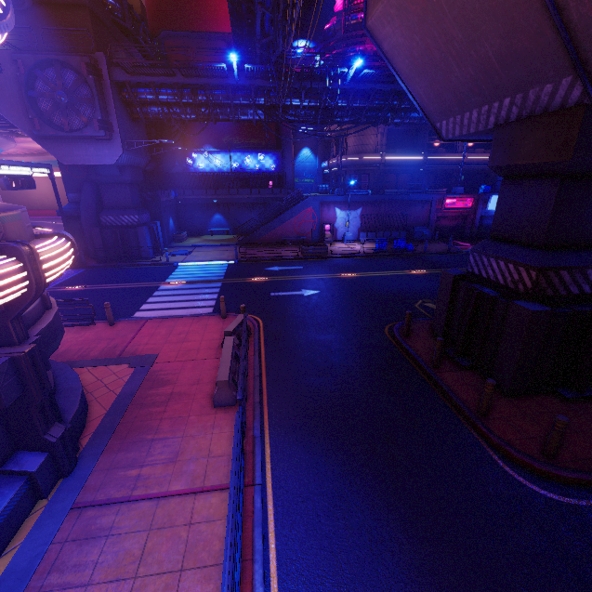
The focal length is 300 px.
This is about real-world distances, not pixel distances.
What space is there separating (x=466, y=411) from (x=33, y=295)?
10.2 meters

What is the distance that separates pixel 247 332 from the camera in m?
11.6

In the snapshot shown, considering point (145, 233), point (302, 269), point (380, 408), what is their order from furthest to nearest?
1. point (145, 233)
2. point (302, 269)
3. point (380, 408)

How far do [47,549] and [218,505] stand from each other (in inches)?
112

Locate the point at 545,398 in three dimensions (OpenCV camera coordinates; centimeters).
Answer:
(713, 292, 851)

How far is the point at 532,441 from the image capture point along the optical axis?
7.09 meters

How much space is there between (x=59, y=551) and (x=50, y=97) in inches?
915

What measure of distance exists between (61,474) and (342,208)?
29012mm

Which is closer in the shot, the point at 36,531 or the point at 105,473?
the point at 36,531

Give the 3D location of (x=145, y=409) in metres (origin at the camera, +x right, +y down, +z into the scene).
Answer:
(-4.17, 3.14, 8.25)

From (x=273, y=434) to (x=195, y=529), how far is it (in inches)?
105

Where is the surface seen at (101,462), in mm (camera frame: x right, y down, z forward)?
(-4355, 3728, 6682)

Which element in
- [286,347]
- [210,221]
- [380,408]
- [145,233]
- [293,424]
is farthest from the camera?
[210,221]

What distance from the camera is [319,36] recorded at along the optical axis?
28.5 metres

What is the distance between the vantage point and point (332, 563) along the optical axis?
5027 millimetres

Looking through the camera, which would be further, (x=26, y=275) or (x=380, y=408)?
(x=380, y=408)

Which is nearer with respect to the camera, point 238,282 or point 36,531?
point 36,531

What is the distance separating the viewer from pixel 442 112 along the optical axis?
34.6 ft

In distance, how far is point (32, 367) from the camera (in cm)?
548

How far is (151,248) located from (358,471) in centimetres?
2270

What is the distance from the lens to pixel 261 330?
13.0 metres

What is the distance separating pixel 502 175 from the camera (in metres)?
9.35

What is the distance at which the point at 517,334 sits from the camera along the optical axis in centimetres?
815
